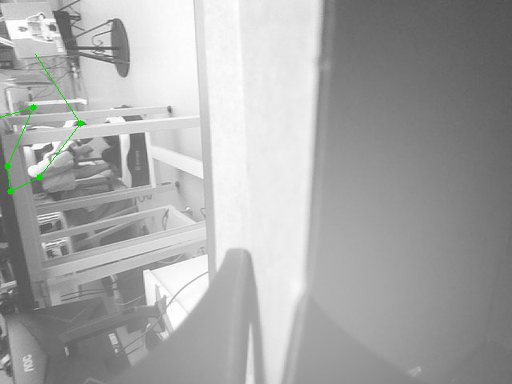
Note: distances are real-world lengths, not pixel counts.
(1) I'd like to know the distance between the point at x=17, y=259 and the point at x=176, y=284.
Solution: 69 centimetres
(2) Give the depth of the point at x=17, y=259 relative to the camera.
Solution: 172 centimetres
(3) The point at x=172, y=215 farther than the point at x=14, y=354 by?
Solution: 160 centimetres
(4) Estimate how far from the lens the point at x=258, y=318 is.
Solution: 10 centimetres
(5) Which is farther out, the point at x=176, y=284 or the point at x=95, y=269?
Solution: The point at x=95, y=269
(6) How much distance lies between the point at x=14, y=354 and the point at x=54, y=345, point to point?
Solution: 15 centimetres
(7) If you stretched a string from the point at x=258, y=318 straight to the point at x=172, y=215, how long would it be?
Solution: 315 centimetres
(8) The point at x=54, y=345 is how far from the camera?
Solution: 160 centimetres
